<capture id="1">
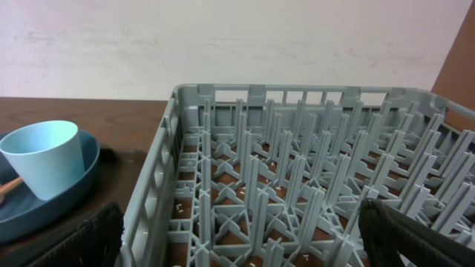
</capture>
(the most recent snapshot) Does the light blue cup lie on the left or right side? left
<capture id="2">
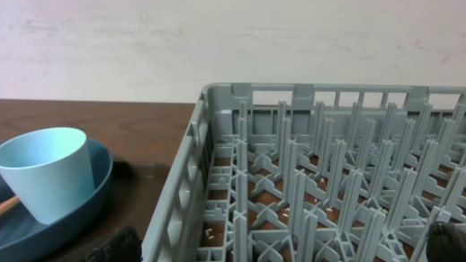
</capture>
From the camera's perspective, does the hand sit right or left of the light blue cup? right
